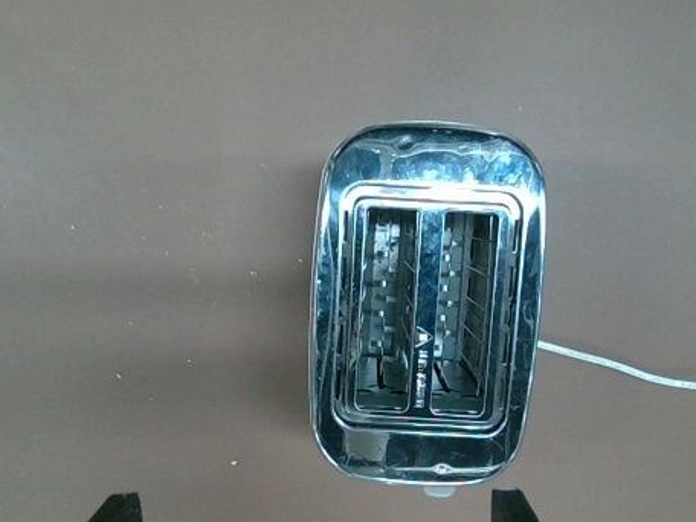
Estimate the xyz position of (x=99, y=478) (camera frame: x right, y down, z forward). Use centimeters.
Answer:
(-25.7, 22.6, 60.3)

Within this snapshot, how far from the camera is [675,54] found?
1.792 feet

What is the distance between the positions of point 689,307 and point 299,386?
389 millimetres

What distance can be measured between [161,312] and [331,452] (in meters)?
0.26

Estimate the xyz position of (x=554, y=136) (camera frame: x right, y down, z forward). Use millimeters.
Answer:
(195, -117, 557)

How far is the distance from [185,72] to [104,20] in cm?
8.9

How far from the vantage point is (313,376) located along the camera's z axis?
0.41m

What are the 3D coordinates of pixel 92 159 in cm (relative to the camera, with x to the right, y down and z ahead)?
(-24.6, -9.8, 57.6)

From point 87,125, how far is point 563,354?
0.51 metres

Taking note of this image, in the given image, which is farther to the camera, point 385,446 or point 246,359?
point 246,359

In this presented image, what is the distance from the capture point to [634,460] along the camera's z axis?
580 millimetres

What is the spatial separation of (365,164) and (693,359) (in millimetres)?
408

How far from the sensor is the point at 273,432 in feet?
1.95

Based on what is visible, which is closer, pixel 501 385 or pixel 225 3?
pixel 501 385

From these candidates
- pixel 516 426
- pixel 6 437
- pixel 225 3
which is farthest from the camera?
pixel 6 437

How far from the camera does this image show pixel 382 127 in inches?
15.44

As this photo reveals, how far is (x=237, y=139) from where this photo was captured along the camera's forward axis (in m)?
0.57

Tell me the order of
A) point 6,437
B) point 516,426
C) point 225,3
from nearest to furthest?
point 516,426
point 225,3
point 6,437

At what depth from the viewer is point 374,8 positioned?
0.55 metres

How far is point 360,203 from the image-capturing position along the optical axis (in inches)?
15.31

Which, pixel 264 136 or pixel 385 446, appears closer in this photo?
pixel 385 446

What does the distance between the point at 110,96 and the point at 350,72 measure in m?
0.23

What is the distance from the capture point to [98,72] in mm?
569
